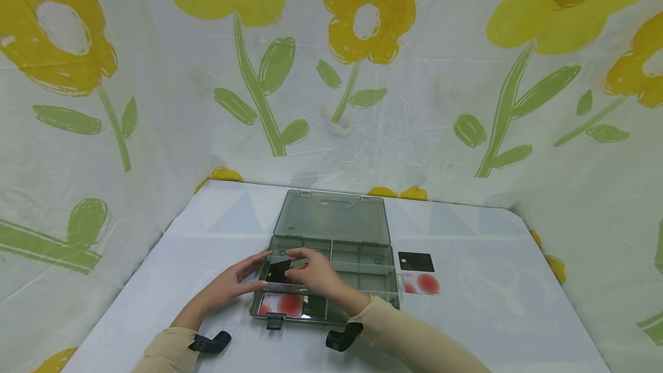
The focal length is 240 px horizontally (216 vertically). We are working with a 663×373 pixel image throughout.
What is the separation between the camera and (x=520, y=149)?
642mm

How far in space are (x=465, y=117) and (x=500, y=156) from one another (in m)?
0.175

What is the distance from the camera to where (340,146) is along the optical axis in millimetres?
682

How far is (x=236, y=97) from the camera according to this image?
60.9 centimetres

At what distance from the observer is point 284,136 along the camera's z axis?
0.677 metres

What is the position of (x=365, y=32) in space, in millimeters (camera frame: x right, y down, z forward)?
(66, -345, 493)

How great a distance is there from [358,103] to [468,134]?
0.976 ft

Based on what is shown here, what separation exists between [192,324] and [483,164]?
78.8 centimetres

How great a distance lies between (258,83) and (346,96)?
21.2 centimetres

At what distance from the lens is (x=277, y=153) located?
71.4 centimetres

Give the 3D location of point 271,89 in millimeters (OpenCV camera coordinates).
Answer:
(-147, -257, 583)

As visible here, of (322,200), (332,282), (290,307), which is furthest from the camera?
(322,200)

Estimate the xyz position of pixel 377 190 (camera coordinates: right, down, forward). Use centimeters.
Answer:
(13.9, 1.7, 76.9)

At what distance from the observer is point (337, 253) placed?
0.623 meters

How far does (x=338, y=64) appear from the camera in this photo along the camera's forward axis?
0.537 m

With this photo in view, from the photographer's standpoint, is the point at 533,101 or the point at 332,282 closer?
the point at 332,282

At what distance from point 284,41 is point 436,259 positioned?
2.195ft

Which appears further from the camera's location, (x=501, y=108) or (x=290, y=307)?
(x=501, y=108)

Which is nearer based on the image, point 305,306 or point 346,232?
point 305,306

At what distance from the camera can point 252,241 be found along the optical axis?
24.74 inches

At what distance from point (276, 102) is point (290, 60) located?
0.115 meters

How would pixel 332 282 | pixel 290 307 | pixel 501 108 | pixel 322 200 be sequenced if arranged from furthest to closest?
pixel 322 200, pixel 501 108, pixel 290 307, pixel 332 282

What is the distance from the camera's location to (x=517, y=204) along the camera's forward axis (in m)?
0.761
